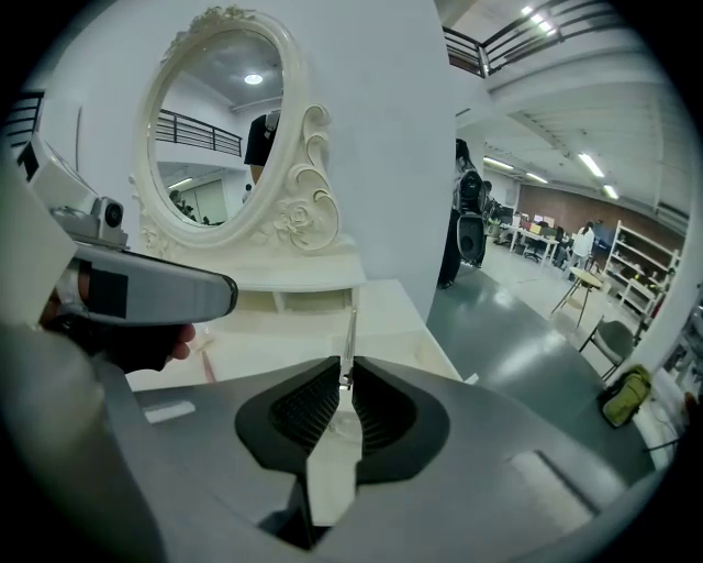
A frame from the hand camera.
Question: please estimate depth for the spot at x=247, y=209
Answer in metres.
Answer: 0.313 metres.

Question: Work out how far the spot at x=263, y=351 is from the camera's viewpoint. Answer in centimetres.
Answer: 25.4 centimetres.

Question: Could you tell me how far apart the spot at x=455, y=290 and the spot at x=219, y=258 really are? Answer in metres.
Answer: 2.226 metres.

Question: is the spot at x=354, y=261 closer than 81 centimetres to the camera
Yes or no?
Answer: Yes.

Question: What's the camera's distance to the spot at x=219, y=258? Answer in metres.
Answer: 0.371 metres.

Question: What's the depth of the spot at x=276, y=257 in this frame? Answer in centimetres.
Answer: 38.3 centimetres.

